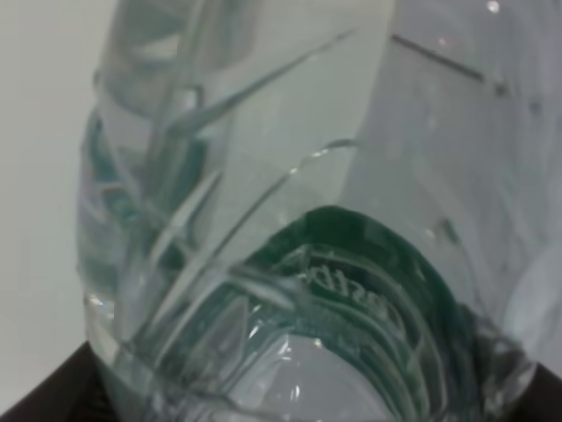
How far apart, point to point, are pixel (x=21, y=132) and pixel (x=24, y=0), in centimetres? Approx. 5.1 cm
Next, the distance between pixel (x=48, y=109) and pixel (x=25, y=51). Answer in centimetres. Approx. 2.5 cm
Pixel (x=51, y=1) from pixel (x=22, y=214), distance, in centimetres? Approx. 8.6 cm
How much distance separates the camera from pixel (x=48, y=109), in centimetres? Approx. 24.9 cm
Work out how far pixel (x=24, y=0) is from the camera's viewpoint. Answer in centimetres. Approx. 22.3 cm
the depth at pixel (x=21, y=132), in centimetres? Approx. 24.3 cm
